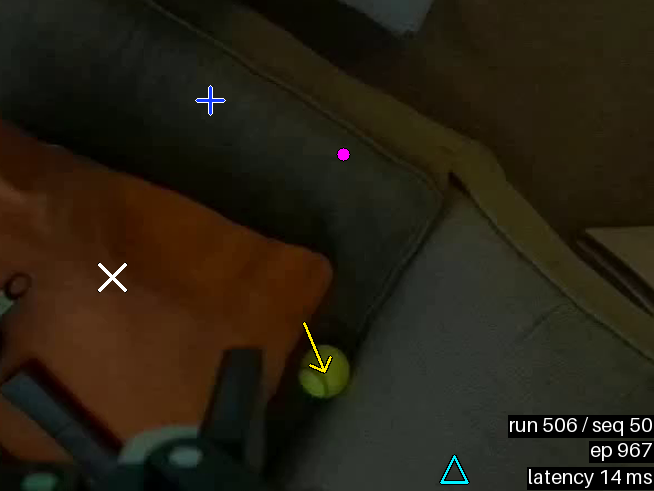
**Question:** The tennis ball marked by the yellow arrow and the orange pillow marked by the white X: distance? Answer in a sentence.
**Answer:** The orange pillow marked by the white X lies at a distance from the tennis ball marked by the yellow arrow of about 0.277 metres.

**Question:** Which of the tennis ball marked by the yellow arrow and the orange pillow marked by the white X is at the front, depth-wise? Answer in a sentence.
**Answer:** Of the tennis ball marked by the yellow arrow and the orange pillow marked by the white X, the shallower in depth is the orange pillow.

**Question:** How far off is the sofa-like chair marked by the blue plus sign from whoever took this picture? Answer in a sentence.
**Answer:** The depth of the sofa-like chair marked by the blue plus sign is 0.917 metres.

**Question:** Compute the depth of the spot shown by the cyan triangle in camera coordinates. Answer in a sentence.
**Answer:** The spot shown by the cyan triangle has a depth from the camera of 0.807 metres.

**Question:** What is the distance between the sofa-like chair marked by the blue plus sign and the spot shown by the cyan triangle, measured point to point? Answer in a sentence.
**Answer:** The spot shown by the cyan triangle lies at a distance from the sofa-like chair marked by the blue plus sign of about 0.479 metres.

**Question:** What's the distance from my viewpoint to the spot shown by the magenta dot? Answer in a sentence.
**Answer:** The depth of the spot shown by the magenta dot is 0.932 metres.

